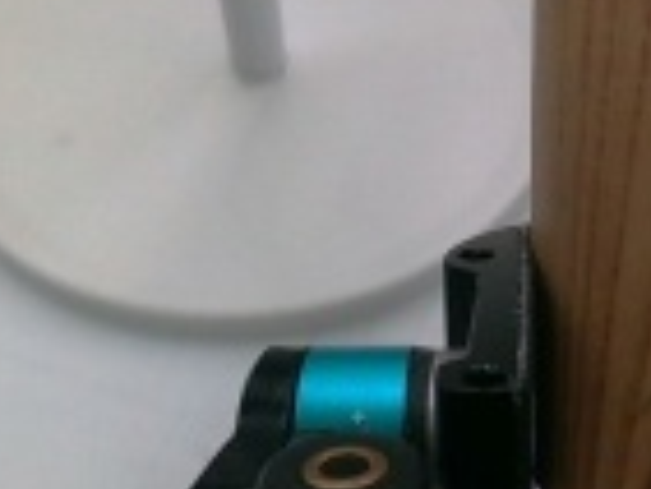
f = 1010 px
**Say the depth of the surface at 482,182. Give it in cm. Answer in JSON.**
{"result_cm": 31.6}

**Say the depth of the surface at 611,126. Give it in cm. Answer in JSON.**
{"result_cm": 7.8}

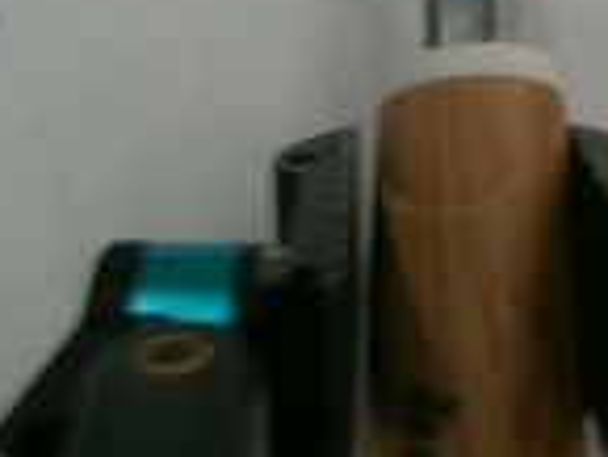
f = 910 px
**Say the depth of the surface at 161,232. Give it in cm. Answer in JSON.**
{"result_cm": 11.6}

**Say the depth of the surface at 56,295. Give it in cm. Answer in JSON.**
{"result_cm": 11.5}

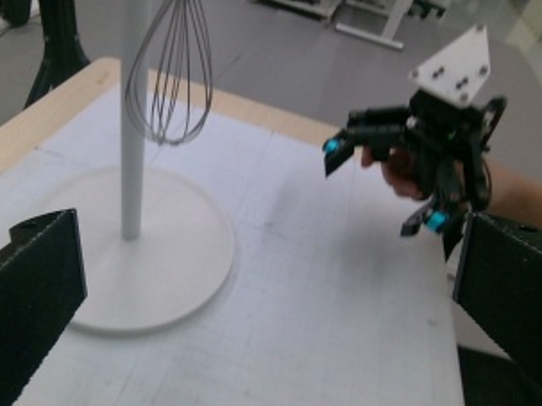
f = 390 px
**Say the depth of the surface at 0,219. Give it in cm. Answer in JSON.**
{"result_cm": 35.7}

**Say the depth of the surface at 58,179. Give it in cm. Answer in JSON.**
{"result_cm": 41.1}

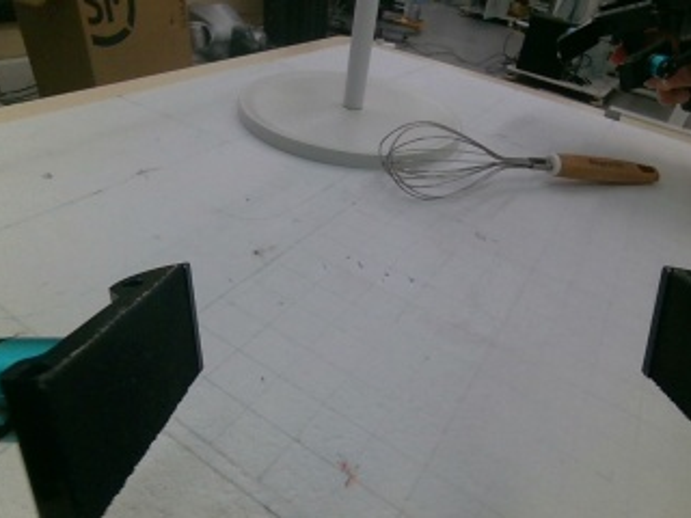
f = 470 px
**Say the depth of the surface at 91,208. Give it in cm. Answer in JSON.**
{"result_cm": 29.1}

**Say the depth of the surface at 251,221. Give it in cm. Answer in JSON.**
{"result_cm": 30.1}

